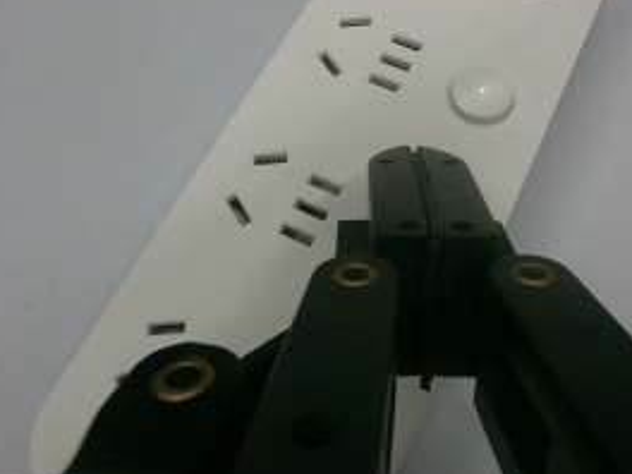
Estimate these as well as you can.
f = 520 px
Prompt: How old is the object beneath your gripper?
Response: I can't tell its age from this photo.

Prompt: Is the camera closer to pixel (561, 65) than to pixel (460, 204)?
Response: No.

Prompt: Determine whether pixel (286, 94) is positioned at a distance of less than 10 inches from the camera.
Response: Yes.

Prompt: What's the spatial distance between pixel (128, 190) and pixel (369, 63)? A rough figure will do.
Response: 3 inches.

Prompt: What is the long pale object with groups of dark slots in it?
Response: It looks like a white power strip with several outlets.

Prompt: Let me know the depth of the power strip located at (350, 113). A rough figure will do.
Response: 5 inches.

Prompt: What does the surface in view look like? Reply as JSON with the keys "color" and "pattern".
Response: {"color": "pale bluish grey", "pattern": "plain"}

